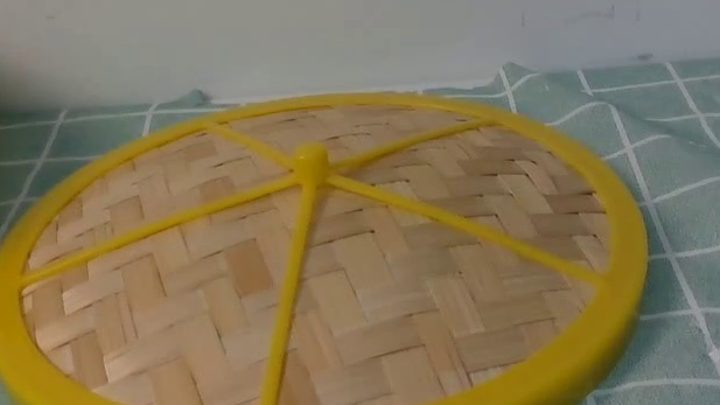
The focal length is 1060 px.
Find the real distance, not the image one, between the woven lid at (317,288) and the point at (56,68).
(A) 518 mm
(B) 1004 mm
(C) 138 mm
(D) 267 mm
(D)
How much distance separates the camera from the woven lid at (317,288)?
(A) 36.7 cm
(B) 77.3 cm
(A)
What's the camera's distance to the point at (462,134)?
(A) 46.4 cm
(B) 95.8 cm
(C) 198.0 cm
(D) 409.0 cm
(A)
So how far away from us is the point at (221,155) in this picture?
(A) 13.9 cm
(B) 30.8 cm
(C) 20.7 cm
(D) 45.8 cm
(D)
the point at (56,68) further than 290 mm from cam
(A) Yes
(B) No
(A)
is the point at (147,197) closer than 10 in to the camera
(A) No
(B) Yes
(A)
